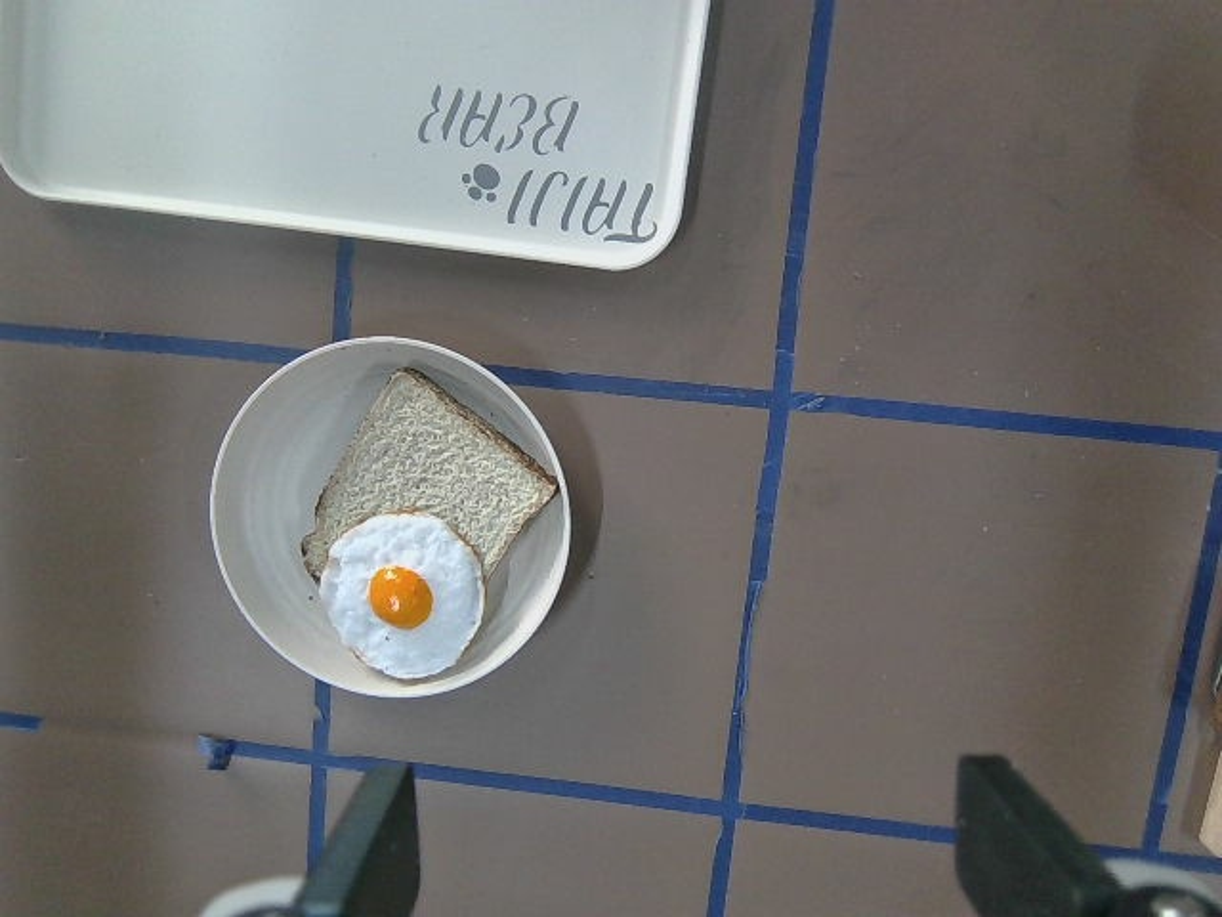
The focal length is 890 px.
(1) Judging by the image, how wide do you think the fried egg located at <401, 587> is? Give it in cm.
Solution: 9.1
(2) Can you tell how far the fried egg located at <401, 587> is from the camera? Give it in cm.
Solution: 47.8
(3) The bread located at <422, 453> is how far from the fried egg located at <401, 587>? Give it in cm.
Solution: 7.3
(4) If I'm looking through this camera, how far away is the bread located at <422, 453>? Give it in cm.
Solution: 48.1
